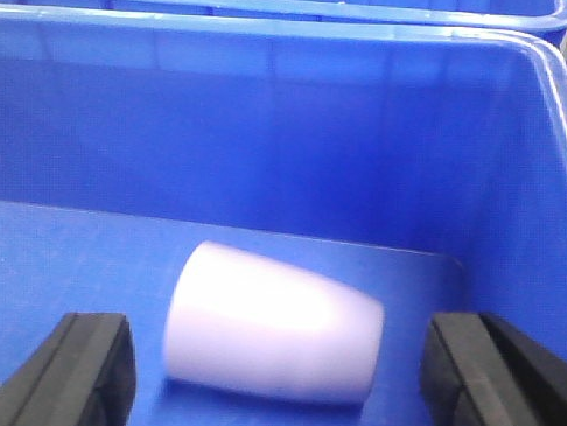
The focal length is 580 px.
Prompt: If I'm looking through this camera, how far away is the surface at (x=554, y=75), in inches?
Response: About 10.3 inches from the camera.

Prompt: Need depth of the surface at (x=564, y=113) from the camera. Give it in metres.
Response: The camera is 0.243 metres from the surface at (x=564, y=113).

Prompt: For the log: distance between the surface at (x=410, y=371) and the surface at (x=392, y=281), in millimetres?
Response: Estimated: 63 millimetres.

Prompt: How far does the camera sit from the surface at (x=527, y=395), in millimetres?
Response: The surface at (x=527, y=395) sits about 91 millimetres away.

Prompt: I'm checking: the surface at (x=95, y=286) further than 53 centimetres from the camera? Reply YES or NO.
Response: NO

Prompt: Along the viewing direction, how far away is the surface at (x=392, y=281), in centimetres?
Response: It's 37.5 centimetres away.

